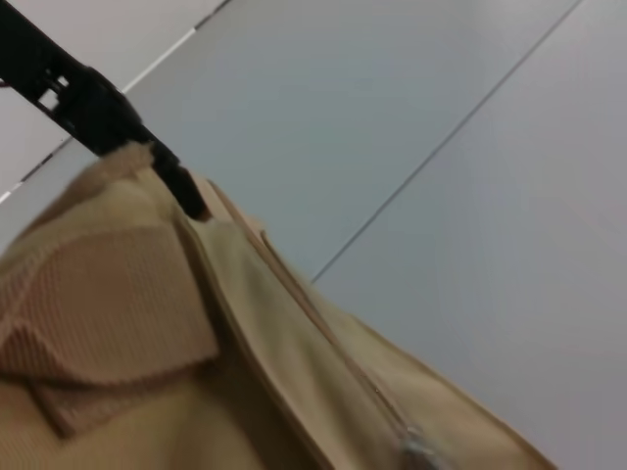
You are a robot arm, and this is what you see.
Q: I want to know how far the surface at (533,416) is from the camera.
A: Roughly 445 millimetres.
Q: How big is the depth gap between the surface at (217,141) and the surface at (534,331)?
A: 193 millimetres.
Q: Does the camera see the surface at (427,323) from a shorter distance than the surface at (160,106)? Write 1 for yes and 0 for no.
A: 1
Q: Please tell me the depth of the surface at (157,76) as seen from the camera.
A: That's 752 millimetres.
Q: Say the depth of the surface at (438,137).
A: About 596 millimetres.
